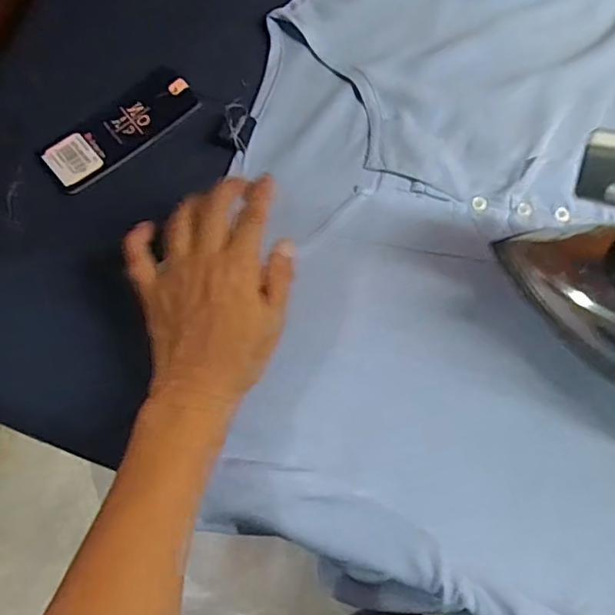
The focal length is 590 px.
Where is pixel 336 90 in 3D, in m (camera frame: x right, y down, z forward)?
(0.022, -0.166, 0.451)

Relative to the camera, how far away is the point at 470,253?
416 millimetres

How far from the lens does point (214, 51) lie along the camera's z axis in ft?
1.490

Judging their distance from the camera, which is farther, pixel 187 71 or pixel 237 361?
pixel 187 71

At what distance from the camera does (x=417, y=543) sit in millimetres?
365

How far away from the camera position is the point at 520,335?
1.318 ft

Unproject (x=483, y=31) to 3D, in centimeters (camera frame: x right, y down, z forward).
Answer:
(13.8, -21.6, 46.2)

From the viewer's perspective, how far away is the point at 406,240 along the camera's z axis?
0.417 m

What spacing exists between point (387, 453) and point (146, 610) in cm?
16.8

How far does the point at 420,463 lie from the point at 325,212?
18.3 cm

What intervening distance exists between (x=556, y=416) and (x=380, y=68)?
284mm

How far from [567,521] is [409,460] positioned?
105 millimetres

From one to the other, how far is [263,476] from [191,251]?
0.481ft

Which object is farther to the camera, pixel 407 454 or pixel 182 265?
pixel 407 454

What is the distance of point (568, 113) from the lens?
440 millimetres

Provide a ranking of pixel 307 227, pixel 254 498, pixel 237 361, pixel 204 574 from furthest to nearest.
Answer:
pixel 204 574
pixel 307 227
pixel 254 498
pixel 237 361

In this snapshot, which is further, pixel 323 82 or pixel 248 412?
pixel 323 82

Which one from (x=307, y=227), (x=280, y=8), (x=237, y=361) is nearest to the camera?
(x=237, y=361)

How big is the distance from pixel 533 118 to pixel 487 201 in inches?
3.07

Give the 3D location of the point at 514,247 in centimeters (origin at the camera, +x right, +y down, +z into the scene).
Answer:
(13.0, -3.8, 37.0)

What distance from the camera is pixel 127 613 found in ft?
0.919

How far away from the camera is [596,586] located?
35.8 cm

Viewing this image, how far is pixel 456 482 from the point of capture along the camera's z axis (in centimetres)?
37.8
